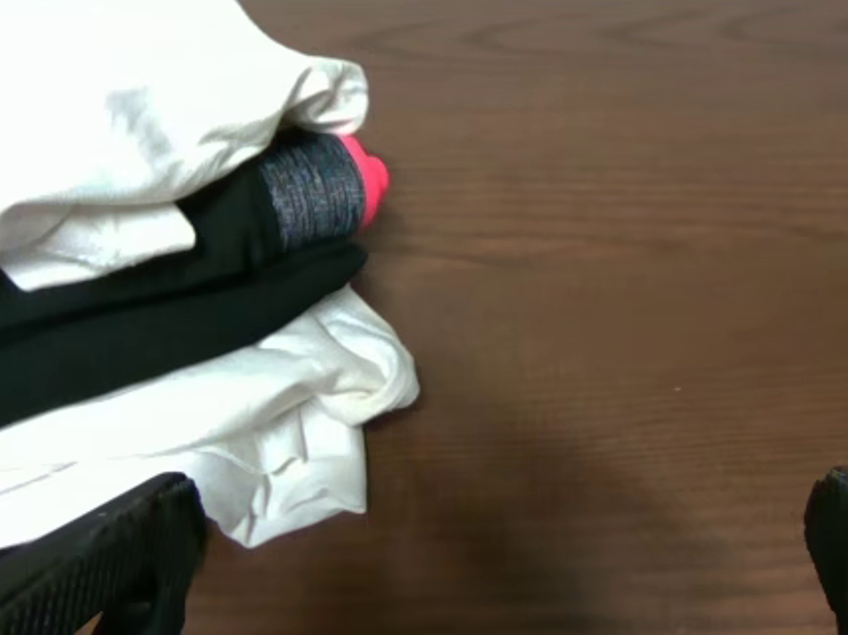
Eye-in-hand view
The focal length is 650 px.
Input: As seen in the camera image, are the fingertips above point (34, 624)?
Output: yes
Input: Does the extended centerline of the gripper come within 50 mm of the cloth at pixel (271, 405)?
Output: no
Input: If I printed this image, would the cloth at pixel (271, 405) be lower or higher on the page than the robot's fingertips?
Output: higher
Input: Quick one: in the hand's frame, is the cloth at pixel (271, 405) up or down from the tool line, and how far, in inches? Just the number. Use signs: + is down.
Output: 2.4
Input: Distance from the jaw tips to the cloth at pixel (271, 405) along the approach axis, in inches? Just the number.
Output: 4.0
